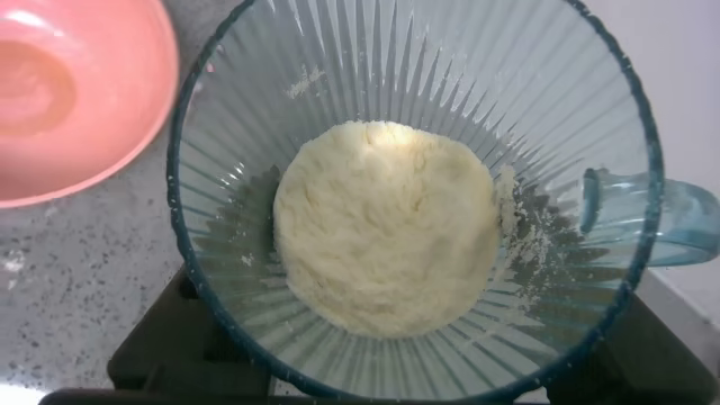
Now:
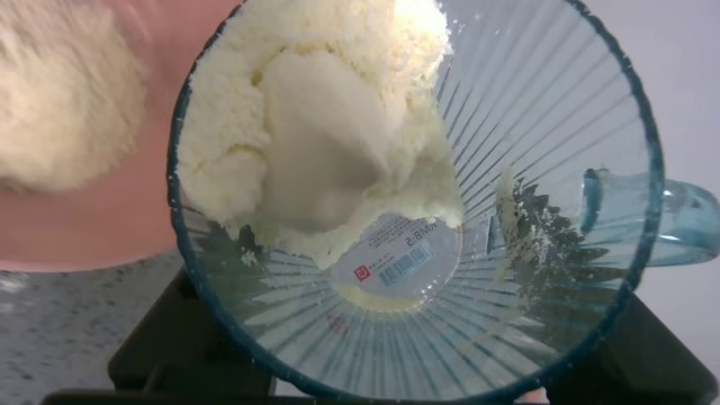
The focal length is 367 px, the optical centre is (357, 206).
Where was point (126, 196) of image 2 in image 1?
[71, 174]
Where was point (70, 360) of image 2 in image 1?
[70, 332]
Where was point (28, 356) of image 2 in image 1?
[33, 325]
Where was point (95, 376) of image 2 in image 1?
[95, 348]
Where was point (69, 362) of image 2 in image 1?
[69, 334]
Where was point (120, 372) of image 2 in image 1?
on the gripper
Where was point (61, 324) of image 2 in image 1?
[58, 299]
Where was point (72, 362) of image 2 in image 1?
[72, 334]
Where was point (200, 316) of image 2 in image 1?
on the gripper
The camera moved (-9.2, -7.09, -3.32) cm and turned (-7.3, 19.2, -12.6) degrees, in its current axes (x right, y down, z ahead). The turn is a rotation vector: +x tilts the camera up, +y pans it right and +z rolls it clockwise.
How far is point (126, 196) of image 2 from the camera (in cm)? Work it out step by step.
In image 1: (71, 174)
Lens distortion: small
With the camera's turn undone = (71, 174) rotated by (7.3, -19.2, 12.6) degrees = (-200, -12)
Disparity in x = -200 − 126 = -326 px
Pixels from centre = -200 − 357 = -557 px
Depth = (focal length × move right − pixels from centre × move ahead) / disparity = (367 × (-9.2) − (-557) × (-3.32)) / (-326) = (-3376.4 − 1849.24) / (-326) = -5225.64 / (-326) = 16.0 cm
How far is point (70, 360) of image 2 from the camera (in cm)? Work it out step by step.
In image 1: (70, 332)
Lens distortion: small
With the camera's turn undone = (70, 332) rotated by (7.3, -19.2, 12.6) degrees = (-225, 217)
Disparity in x = -225 − 70 = -295 px
Pixels from centre = -225 − 357 = -582 px
Depth = (focal length × move right − pixels from centre × move ahead) / disparity = (367 × (-9.2) − (-582) × (-3.32)) / (-295) = (-3376.4 − 1932.24) / (-295) = -5308.64 / (-295) = 18.0 cm
